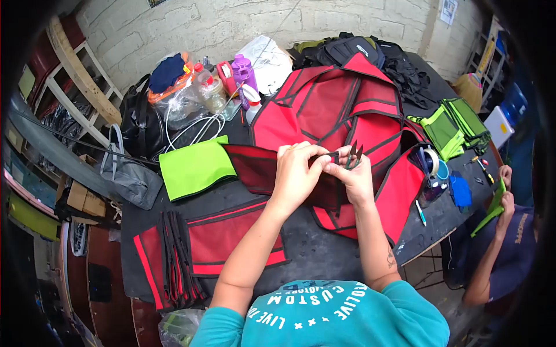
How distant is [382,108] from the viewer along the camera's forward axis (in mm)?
411

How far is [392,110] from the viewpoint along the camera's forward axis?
400 mm

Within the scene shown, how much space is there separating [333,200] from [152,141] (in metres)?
0.645

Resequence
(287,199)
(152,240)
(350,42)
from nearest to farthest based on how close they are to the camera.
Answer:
(287,199), (152,240), (350,42)

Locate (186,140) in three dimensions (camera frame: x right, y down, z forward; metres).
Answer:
(-0.365, -0.135, 0.668)

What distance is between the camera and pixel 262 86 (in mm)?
691

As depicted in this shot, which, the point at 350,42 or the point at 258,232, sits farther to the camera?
the point at 350,42

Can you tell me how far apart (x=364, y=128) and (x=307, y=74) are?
0.279 m

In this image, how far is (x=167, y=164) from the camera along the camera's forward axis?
519mm

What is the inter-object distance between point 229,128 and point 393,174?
1.915ft

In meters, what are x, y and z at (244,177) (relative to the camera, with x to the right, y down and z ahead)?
(-0.080, 0.013, 0.475)

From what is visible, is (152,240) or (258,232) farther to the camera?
(152,240)

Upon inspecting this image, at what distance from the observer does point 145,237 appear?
0.440m

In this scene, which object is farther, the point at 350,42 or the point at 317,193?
the point at 350,42

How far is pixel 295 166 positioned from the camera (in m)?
0.261

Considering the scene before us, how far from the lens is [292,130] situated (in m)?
0.516

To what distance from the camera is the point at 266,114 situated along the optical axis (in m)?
0.526

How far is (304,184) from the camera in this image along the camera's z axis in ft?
0.850

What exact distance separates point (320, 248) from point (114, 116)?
44.13 inches

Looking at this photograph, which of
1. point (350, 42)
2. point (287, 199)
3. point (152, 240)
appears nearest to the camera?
point (287, 199)

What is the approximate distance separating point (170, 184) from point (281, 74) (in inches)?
23.93

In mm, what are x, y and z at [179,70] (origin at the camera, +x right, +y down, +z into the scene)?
(-347, -373, 504)

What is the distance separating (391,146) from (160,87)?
0.762 meters
